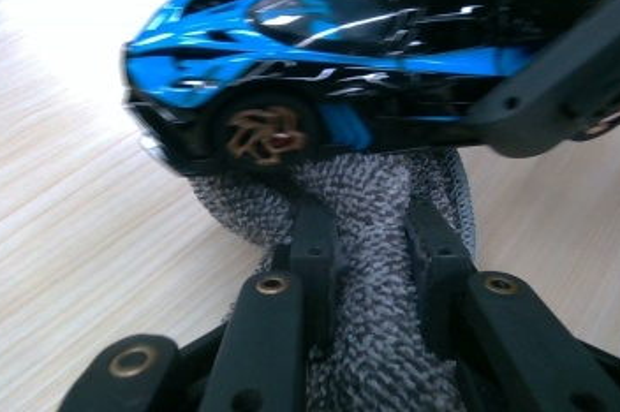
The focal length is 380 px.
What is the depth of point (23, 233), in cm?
17.4
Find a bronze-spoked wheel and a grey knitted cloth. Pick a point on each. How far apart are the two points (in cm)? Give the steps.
Bronze-spoked wheel: at (266, 125), depth ≈ 8.6 cm
Grey knitted cloth: at (381, 374), depth ≈ 7.2 cm
Gap in the image plane ≈ 5.5 cm
Depth gap = 8.6 − 7.2 = 1.4 cm
Distance = √(gap in the image plane² + depth gap²) = √(5.5² + 1.4²) = 5.7 cm
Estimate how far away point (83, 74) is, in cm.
23.2
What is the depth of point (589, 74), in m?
0.076
